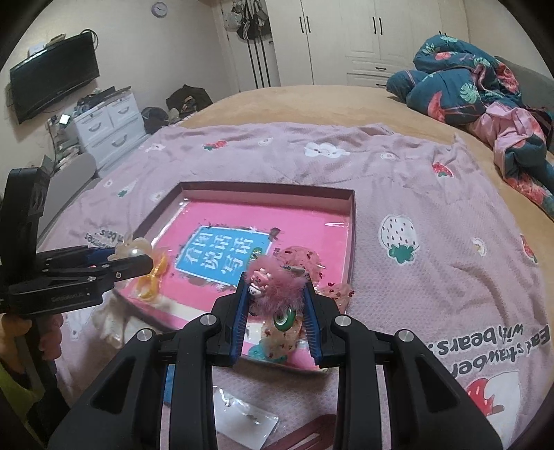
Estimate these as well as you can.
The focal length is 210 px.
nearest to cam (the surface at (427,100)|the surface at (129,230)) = The surface at (129,230).
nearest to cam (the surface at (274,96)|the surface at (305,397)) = The surface at (305,397).
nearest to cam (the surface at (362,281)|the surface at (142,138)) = The surface at (362,281).
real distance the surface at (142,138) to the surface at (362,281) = 1.75 m.
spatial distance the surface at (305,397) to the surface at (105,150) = 1.63 m.
